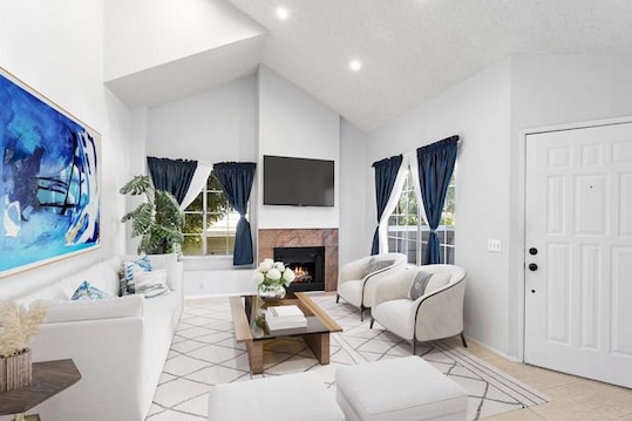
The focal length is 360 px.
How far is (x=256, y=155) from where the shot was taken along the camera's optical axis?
6.24 m

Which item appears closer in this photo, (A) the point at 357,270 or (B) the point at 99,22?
(B) the point at 99,22

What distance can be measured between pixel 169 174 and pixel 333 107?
2.87 metres

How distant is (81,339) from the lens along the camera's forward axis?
199cm

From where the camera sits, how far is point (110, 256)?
463 cm

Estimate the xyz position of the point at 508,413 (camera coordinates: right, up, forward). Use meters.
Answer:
(1.29, -1.36, 2.33)

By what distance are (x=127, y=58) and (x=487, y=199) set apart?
14.2 ft

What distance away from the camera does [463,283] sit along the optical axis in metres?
3.47

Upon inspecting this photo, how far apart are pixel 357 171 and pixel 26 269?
16.7ft

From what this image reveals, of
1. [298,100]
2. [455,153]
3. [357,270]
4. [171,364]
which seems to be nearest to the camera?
[171,364]

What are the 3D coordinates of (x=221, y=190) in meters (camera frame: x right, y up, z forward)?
(-1.60, 0.33, 6.23)

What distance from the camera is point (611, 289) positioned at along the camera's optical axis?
2.74 m

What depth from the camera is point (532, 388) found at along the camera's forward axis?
2.67 metres

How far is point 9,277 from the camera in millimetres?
2421

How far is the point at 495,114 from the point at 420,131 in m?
1.44

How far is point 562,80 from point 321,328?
2.96 meters

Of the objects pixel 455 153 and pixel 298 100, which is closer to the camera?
pixel 455 153

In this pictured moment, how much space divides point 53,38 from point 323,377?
140 inches

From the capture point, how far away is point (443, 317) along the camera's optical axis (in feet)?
11.0

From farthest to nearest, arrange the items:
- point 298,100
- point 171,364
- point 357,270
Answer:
point 298,100 → point 357,270 → point 171,364

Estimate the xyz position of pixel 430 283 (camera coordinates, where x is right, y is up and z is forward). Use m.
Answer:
(1.20, -0.75, 3.67)

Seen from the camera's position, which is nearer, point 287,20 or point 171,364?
point 171,364

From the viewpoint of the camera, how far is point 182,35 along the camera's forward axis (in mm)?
4580
